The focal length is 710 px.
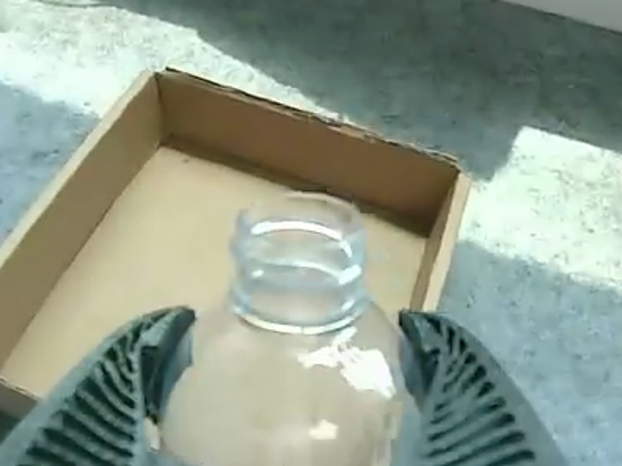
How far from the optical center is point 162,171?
332mm

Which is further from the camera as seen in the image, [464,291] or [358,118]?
[358,118]

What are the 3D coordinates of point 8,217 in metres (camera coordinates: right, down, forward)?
(-0.133, -0.007, 0.315)

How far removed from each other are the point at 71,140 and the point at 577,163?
0.838 ft

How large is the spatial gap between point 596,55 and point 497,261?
0.175 meters

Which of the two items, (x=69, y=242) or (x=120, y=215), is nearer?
(x=69, y=242)

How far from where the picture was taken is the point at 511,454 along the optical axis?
0.293 ft

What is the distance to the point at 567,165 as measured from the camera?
0.363m

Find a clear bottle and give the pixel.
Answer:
(299, 394)

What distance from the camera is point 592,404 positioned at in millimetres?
288

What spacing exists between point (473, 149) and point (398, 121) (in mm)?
42

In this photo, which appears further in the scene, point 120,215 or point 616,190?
point 616,190

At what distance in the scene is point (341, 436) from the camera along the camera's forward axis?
0.323 feet

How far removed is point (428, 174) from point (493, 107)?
10.1 cm

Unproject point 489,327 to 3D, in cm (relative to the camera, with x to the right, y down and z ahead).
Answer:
(7.6, 4.0, 30.4)

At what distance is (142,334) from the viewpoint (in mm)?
114

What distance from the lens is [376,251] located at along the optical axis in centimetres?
31.8

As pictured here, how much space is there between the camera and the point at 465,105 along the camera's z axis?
15.08 inches
